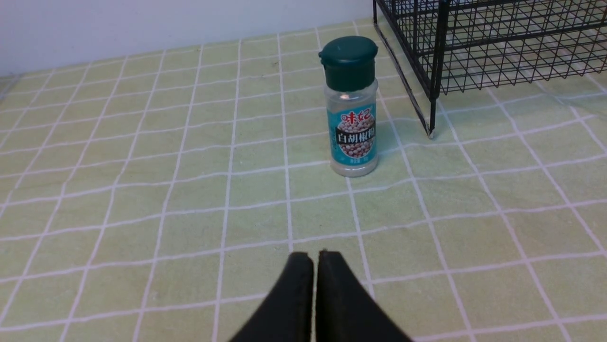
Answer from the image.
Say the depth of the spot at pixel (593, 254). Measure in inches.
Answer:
10.4
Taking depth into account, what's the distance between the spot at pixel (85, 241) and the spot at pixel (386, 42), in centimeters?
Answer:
36.6
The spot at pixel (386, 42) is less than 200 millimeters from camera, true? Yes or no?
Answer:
No
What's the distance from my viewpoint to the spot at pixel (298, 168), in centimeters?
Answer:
35.5
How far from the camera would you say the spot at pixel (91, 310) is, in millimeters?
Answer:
275
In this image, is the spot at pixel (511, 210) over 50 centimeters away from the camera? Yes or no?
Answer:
No
